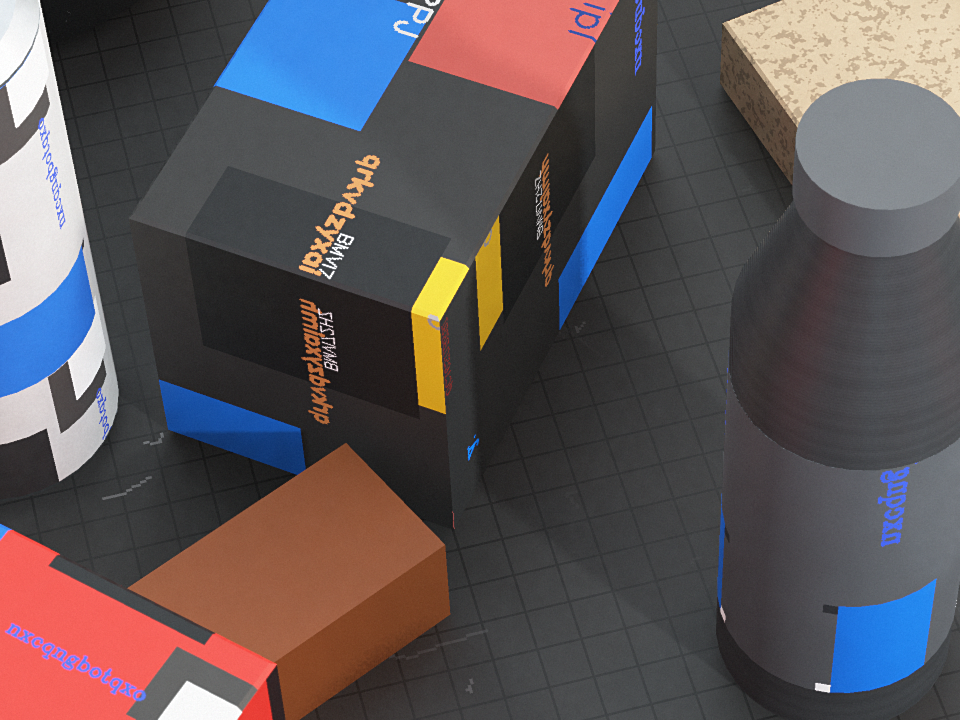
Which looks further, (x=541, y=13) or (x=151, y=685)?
(x=541, y=13)

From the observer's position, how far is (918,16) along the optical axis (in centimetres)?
76.6

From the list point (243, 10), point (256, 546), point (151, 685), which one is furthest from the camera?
point (243, 10)

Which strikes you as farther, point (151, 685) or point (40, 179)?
point (40, 179)

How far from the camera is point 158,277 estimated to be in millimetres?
681

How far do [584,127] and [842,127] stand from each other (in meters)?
0.145

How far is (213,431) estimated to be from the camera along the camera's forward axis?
721 millimetres

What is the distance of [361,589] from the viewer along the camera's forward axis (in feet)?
2.199

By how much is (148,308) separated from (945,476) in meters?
0.180

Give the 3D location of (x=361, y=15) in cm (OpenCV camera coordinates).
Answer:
(-2.5, -7.4, 69.9)

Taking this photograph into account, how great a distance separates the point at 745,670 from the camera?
0.677m

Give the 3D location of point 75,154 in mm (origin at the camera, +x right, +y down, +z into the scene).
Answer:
(-97, -49, 779)

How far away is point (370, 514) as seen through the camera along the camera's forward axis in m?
0.681

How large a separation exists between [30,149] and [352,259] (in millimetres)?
69

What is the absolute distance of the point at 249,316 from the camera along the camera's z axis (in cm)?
67.8

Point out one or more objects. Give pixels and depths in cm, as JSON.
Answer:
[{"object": "box", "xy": [391, 227], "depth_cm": 66.4}]

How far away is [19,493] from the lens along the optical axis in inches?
28.06

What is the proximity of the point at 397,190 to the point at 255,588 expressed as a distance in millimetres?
87
